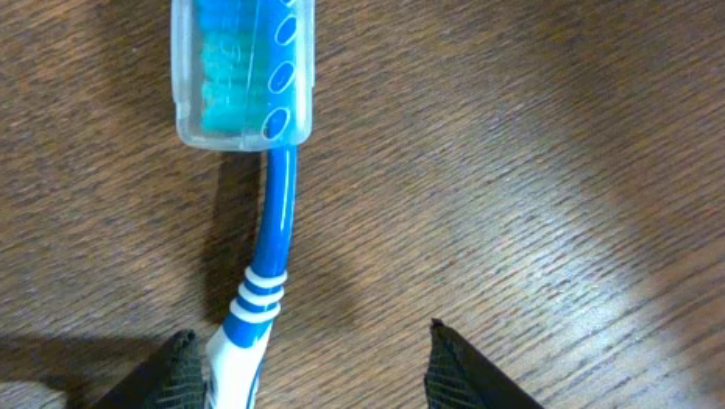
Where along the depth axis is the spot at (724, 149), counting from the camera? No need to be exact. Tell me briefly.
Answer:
I'd say 5 inches.
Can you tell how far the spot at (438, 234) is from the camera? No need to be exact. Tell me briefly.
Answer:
Close to 4 inches.
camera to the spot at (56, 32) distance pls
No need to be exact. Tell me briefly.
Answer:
About 4 inches.
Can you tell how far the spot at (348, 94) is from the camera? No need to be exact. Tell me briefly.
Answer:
About 4 inches from the camera.
